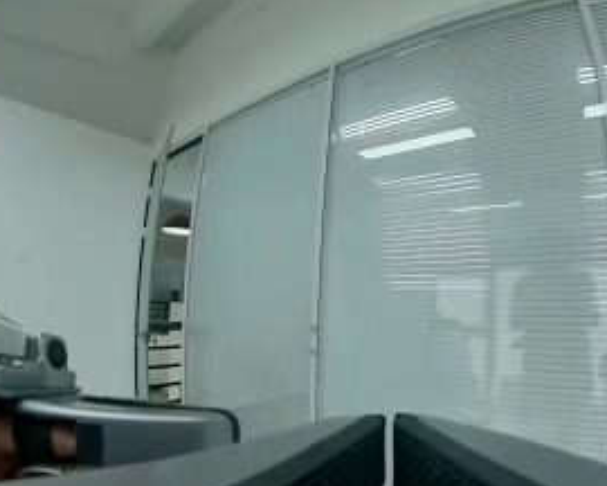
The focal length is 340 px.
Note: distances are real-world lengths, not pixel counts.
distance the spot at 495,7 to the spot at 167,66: 324.0 centimeters
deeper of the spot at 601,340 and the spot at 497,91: The spot at 497,91
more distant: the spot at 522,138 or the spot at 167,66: The spot at 167,66
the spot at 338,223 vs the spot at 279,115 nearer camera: The spot at 338,223
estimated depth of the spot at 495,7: 96.9 centimeters
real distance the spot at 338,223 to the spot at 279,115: 76.8 centimeters
